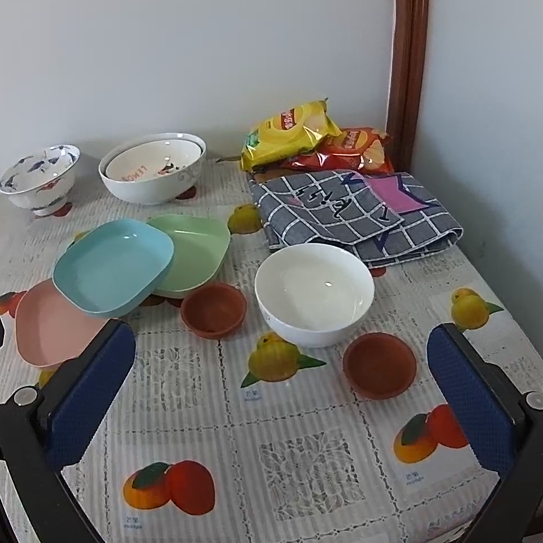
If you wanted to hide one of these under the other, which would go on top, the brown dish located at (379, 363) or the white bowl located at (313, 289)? the white bowl
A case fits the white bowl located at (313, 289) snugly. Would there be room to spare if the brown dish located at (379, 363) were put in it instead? yes
